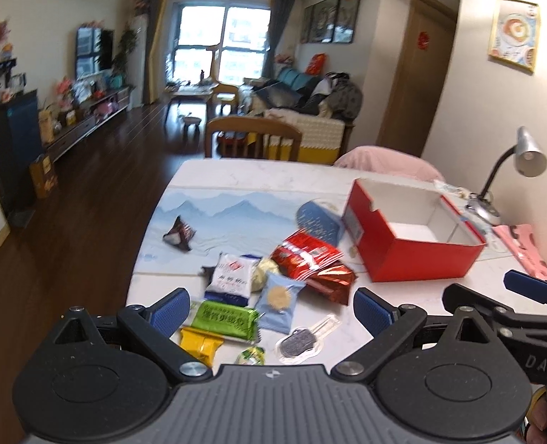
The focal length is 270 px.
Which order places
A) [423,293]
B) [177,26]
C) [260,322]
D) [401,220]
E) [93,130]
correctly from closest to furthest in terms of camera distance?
[260,322] → [423,293] → [401,220] → [93,130] → [177,26]

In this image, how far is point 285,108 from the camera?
7.121 feet

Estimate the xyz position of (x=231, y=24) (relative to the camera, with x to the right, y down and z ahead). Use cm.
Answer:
(-76.0, -358.7, 382.1)

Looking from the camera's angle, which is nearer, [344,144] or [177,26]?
[344,144]

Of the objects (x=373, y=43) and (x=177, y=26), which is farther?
(x=177, y=26)

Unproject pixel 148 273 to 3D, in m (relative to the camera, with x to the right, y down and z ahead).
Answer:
(-0.205, 0.085, 0.399)

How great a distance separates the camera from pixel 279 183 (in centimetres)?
72.0

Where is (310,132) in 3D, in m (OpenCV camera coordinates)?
(0.314, -0.756, 2.147)

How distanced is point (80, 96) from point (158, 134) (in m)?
1.266

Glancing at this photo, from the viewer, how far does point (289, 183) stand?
0.729 meters

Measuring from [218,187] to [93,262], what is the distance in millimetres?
1148

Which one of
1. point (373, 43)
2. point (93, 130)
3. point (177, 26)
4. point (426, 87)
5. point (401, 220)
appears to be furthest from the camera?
point (177, 26)

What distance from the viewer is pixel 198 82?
3.906m

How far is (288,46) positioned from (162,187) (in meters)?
3.725

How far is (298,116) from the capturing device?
6.759ft

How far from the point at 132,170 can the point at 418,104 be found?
289.6cm

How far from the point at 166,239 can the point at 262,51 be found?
497.7 centimetres

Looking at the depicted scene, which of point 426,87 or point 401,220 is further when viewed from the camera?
point 426,87

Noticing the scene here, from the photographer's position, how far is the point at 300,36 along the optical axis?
146.90 inches

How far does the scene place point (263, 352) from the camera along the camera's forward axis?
12.42 inches

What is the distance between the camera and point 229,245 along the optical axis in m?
0.488

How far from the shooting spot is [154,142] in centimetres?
279.8

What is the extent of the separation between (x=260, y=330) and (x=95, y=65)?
4.143 m
